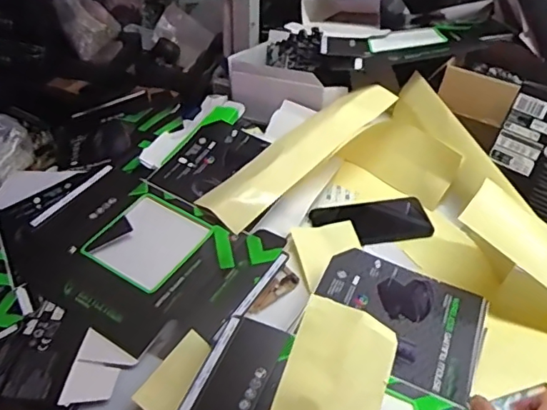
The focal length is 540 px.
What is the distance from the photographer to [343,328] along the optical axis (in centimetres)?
45.2

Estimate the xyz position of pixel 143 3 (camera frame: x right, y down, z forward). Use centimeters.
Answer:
(-32.0, -49.3, 131.8)

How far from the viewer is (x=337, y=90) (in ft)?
2.86

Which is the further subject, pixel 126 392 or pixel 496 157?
pixel 496 157

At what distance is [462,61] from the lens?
0.84m

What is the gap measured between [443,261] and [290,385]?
35.4cm

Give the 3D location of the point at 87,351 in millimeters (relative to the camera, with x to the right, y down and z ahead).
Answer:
(-203, 159, 586)

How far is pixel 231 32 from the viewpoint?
103.7 cm

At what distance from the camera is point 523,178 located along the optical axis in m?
0.70

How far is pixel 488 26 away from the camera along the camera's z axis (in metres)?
0.93

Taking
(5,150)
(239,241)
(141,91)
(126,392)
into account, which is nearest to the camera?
(126,392)

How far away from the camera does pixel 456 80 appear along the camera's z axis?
0.79 metres

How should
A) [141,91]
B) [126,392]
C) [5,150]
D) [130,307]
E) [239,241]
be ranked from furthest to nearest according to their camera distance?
[141,91], [5,150], [239,241], [130,307], [126,392]

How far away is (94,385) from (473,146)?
563 mm

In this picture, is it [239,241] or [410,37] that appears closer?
[239,241]

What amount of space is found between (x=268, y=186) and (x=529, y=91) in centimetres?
35.9

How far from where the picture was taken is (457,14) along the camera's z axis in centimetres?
109.1

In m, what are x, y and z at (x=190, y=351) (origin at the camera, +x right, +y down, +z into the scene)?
(-0.089, 0.157, 0.578)

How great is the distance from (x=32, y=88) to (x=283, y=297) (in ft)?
2.44

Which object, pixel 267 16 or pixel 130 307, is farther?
pixel 267 16

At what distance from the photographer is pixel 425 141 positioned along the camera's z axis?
78.6cm

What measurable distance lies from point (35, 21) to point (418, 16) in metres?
0.77

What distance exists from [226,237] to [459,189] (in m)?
0.33
